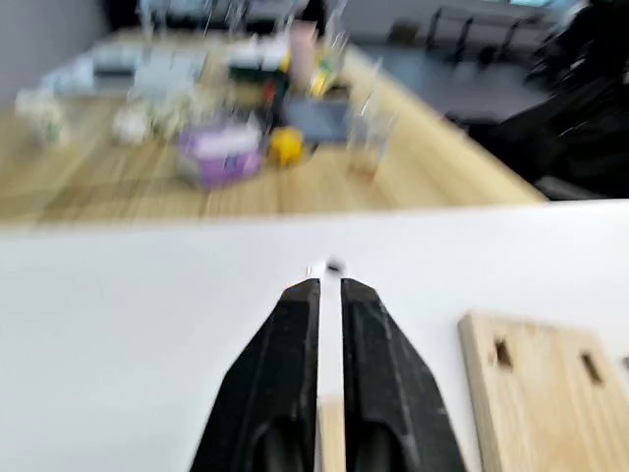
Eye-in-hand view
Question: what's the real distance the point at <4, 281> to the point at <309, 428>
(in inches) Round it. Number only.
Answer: 19

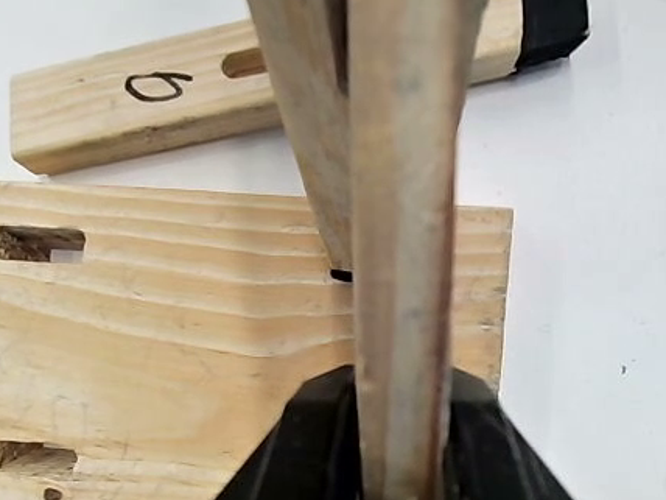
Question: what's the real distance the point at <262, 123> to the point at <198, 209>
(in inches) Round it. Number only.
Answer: 2

